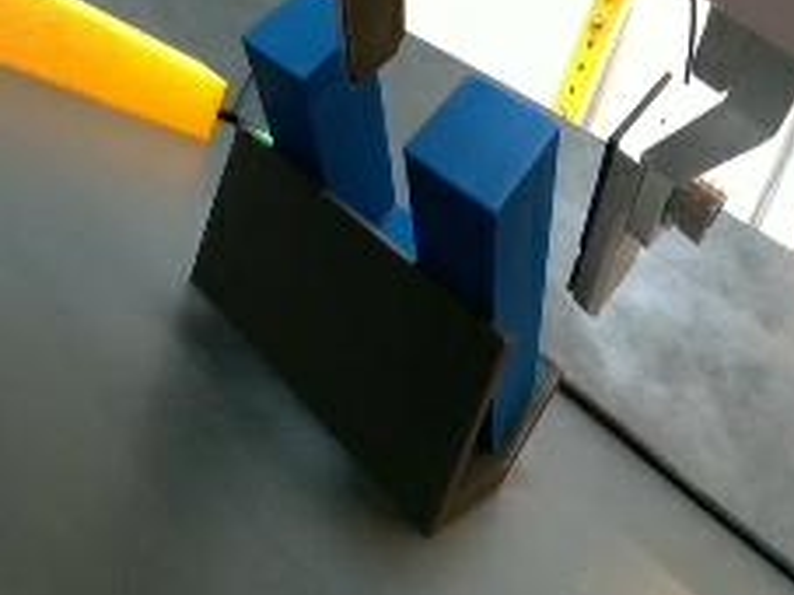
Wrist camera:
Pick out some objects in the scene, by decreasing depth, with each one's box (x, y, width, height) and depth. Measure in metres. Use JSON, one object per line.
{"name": "black angled holder", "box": [192, 133, 368, 399], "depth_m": 0.165}
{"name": "blue rectangular block", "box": [406, 77, 154, 371], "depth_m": 0.136}

